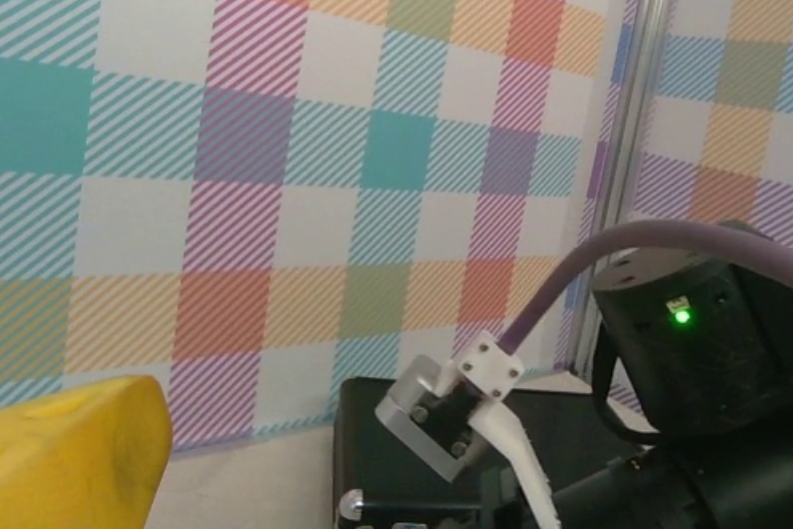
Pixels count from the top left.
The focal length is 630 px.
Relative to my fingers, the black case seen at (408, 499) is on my left.
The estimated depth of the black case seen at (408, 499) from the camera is 19 inches.
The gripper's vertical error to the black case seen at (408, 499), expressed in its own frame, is 14 inches down.
